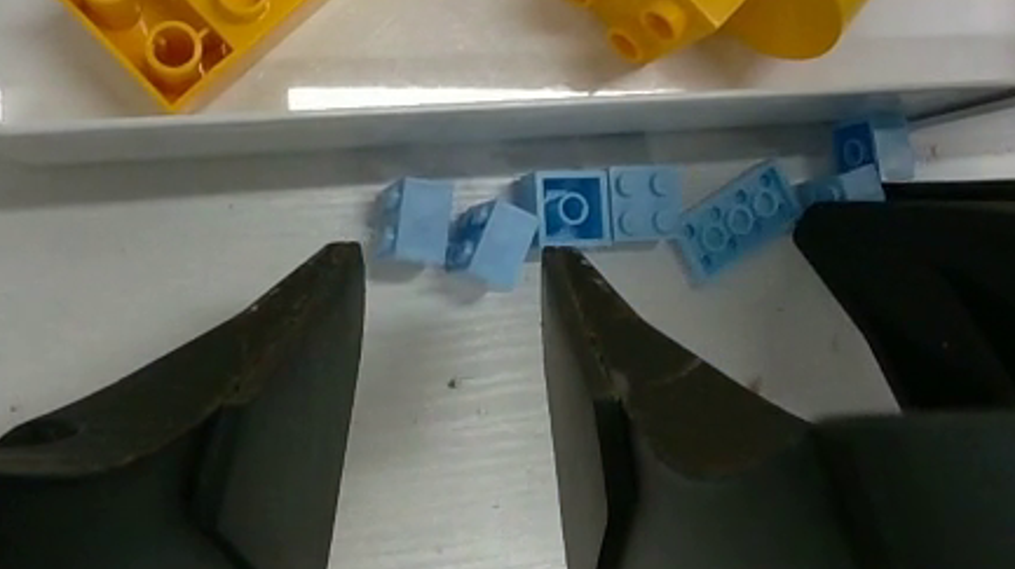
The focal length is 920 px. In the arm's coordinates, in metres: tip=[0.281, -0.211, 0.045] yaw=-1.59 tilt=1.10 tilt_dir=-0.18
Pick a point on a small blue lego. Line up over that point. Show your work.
Small blue lego: pixel (491, 240)
Where the gripper would land: (413, 280)
Offset right in the image ≈ 0.012 m
Offset up in the image ≈ 0.007 m
Image right, in the arm's axes = (cos(yaw), sin(yaw)) = (cos(-1.59), sin(-1.59)) = (-0.019, -1.000)
Image up, in the arm's axes = (-sin(yaw), cos(yaw)) = (1.000, -0.019)
Move = offset right × image right + offset up × image up = 0.012 × (-0.019, -1.000) + 0.007 × (1.000, -0.019) = (0.007, -0.012) m
Target = tip + move = (0.281, -0.211) + (0.007, -0.012) = (0.288, -0.223) m
Distance to move = √(0.007² + (-0.012)²) = 0.014 m
Lined up before moving (within 0.02 m)? 0.014 < 0.02, so yes
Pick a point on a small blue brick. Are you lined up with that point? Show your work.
Small blue brick: pixel (753, 209)
Where the gripper would land: (413, 280)
Offset right in the image ≈ 0.078 m
Offset up in the image ≈ 0.017 m
Image right, in the arm's axes = (cos(yaw), sin(yaw)) = (cos(-1.59), sin(-1.59)) = (-0.019, -1.000)
Image up, in the arm's axes = (-sin(yaw), cos(yaw)) = (1.000, -0.019)
Move = offset right × image right + offset up × image up = 0.078 × (-0.019, -1.000) + 0.017 × (1.000, -0.019) = (0.016, -0.078) m
Target = tip + move = (0.281, -0.211) + (0.016, -0.078) = (0.297, -0.289) m
Distance to move = √(0.016² + (-0.078)²) = 0.080 m
Lined up (within 0.02 m)? 0.080 ≥ 0.02, so no
